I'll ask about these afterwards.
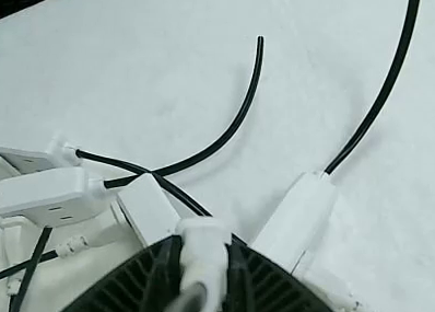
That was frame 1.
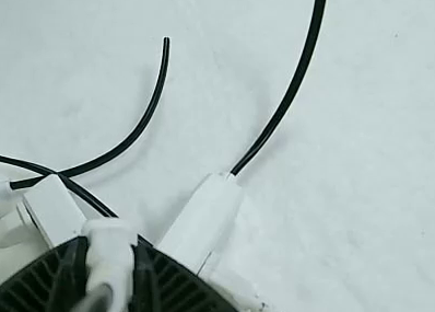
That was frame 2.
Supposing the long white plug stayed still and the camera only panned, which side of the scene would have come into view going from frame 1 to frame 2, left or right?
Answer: Right
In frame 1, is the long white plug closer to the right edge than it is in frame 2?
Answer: Yes
